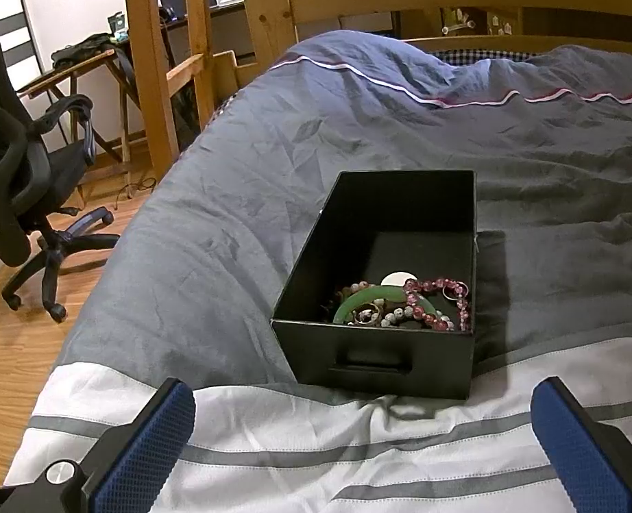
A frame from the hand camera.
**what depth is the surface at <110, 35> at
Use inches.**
About 59.5 inches.

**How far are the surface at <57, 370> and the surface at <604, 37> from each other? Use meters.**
About 1.224 meters apart.

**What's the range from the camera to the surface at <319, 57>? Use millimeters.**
About 571 millimeters from the camera.

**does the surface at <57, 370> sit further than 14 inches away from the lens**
nope

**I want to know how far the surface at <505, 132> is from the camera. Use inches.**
Close to 18.5 inches.

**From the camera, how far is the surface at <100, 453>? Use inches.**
It's about 3.0 inches away.

